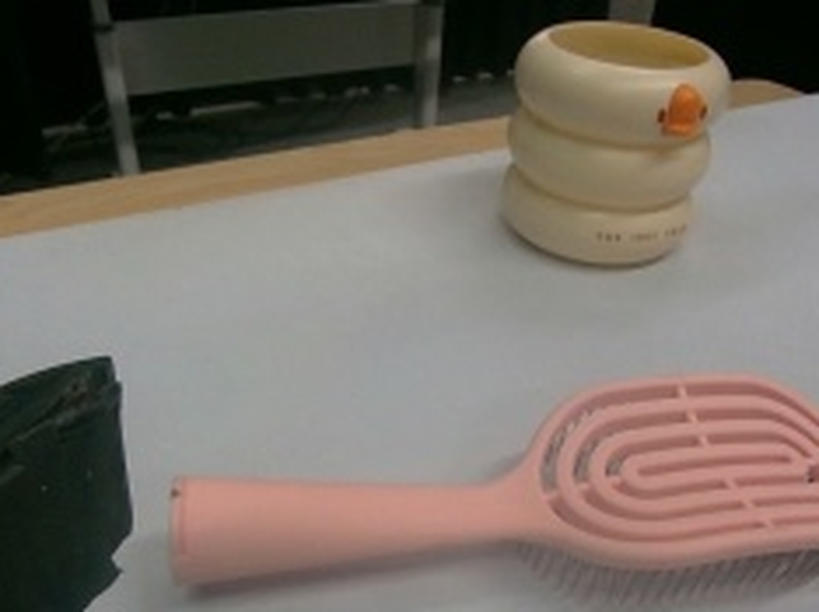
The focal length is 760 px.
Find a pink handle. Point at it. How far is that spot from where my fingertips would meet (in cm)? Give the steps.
Where the fingertips would meet: pixel (489, 408), depth ≈ 11.2 cm
Pink handle: pixel (257, 529), depth ≈ 20.1 cm
Ahead = object depth - fingertip depth = 20.1 - 11.2 = 8.9 cm
Right of the fingertips ≈ -5.3 cm
Down from the fingertips ≈ 3.8 cm
Distance = √(ahead² + right² + down²) = √(8.9² + (-5.3)² + 3.8²) = 11.0 cm
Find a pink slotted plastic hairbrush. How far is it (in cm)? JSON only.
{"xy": [680, 480], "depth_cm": 22.4}
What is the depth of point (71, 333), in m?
0.319
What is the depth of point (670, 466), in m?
0.231
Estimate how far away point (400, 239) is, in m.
0.399
